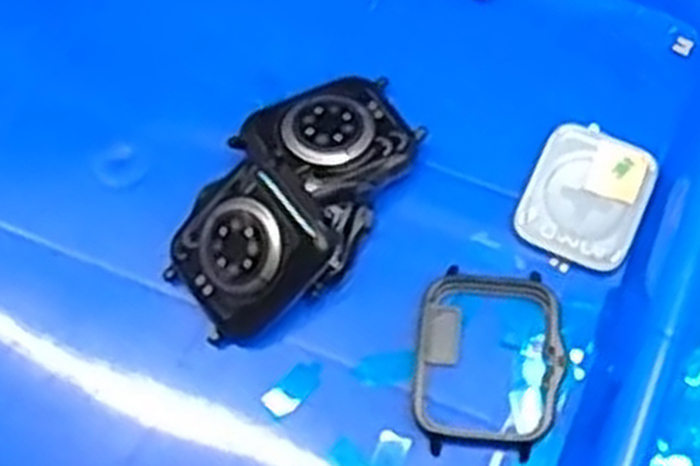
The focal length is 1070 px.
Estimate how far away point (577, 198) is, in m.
0.305
